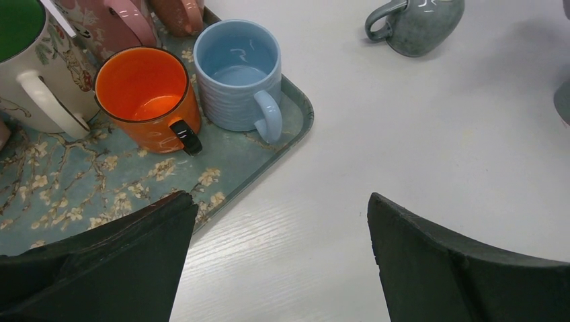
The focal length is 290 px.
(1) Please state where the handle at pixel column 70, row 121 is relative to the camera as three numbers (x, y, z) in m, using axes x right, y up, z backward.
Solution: (-0.203, 0.040, -0.268)
